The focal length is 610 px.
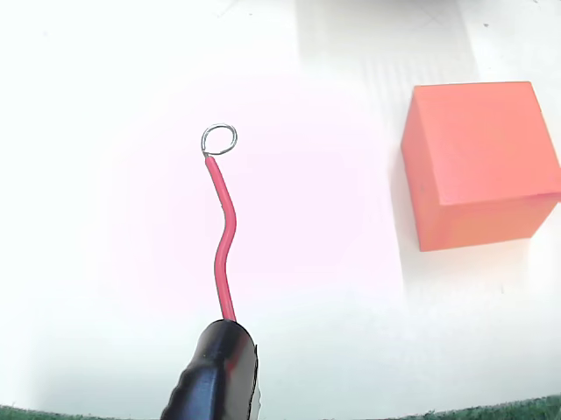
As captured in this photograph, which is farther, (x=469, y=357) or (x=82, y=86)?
(x=82, y=86)

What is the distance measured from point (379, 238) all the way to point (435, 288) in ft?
0.104

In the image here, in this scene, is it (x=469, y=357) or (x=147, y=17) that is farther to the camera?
(x=147, y=17)

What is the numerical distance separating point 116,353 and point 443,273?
13.9 cm

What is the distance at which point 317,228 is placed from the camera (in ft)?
0.830

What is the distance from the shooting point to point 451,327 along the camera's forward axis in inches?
9.19

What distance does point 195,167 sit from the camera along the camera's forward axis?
266mm

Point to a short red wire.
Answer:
[223,236]

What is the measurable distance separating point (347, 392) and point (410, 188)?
8.9 centimetres

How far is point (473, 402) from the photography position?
0.220 m

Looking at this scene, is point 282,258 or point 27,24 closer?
point 282,258

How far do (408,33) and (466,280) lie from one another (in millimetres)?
135

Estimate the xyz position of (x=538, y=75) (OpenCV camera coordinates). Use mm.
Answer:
(128, -72, 287)

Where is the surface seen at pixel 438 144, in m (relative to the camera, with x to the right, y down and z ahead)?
(0.052, -0.025, 0.216)

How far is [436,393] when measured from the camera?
0.222 m

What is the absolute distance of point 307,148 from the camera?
269 millimetres

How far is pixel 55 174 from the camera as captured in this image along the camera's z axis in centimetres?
26.7

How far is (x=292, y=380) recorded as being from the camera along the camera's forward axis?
226mm

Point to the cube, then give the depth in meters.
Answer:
[478,161], 0.213 meters
